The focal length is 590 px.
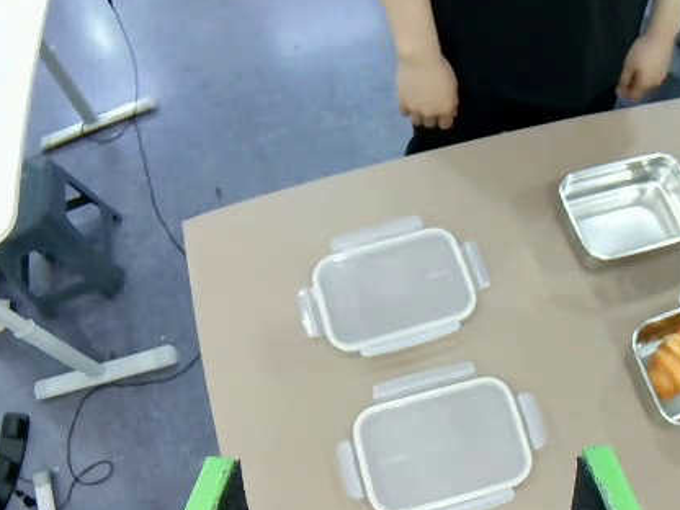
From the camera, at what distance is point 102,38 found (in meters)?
2.390

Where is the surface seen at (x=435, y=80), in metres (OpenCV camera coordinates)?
(0.123, -0.235, 0.765)

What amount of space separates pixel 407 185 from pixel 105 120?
5.559 ft

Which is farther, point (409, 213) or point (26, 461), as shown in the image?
point (26, 461)

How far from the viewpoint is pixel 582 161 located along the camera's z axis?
2.563 ft

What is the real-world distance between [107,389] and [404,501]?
1.335 m

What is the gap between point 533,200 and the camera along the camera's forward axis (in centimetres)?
76.0

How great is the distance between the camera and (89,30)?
7.987ft

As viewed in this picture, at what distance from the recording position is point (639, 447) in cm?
59.8

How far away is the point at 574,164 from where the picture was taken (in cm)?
77.9

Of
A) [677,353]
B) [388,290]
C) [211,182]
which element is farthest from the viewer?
[211,182]

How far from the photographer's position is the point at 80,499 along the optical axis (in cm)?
154.4

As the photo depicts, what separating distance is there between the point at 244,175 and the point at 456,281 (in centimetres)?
134.1

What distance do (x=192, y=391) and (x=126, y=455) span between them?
0.277m

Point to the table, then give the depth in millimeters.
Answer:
(257, 394), 691 millimeters

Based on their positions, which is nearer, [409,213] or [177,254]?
[409,213]

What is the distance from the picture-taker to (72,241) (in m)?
1.592

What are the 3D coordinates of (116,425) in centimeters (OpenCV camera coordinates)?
(-67.3, 49.0, 163.0)
